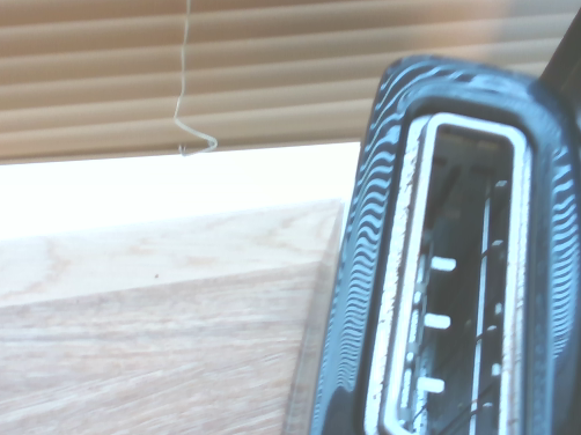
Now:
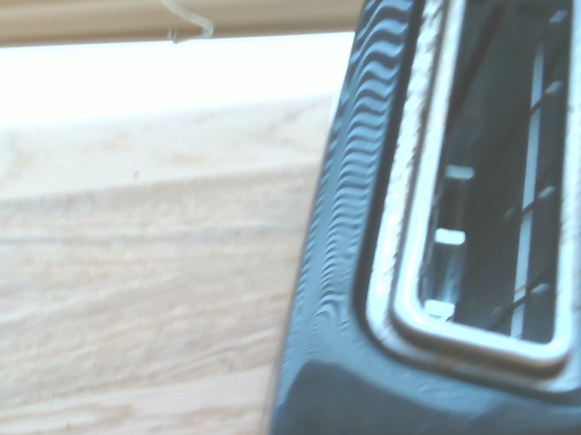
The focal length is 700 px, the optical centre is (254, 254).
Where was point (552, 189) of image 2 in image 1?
[495, 327]
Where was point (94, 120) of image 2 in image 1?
[119, 229]
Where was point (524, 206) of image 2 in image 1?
[477, 334]
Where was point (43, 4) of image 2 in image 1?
[75, 130]
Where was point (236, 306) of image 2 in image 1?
[245, 391]
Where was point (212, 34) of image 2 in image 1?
[216, 147]
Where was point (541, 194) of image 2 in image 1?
[488, 328]
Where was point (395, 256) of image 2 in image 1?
[382, 383]
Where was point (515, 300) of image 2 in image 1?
[471, 409]
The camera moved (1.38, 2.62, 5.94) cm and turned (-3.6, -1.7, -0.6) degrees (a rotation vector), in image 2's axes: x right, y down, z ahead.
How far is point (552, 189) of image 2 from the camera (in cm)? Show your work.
Match in image 1: (495, 327)
Lens distortion: small
With the camera's turn undone = (495, 327) rotated by (3.6, 1.7, 0.6) degrees = (517, 286)
Shift in y = 286 - 189 = 97 px
Pixels from centre = 286 - 254 = 32 px
Depth = (focal length · move down - pixels from centre · move ahead) / shift = (700 · 2.62 - 32 · 5.94) / 97 = (1834 - 190.08) / 97 = 1643.92 / 97 = 16.9 cm
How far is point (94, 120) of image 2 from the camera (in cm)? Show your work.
Match in image 1: (119, 229)
Lens distortion: small
With the camera's turn undone = (119, 229) rotated by (3.6, 1.7, 0.6) degrees = (140, 184)
Shift in y = 184 - 120 = 64 px
Pixels from centre = 184 - 254 = -70 px
Depth = (focal length · move down - pixels from centre · move ahead) / shift = (700 · 2.62 - (-70) · 5.94) / 64 = (1834 - (-415.8)) / 64 = 2249.8 / 64 = 35.2 cm
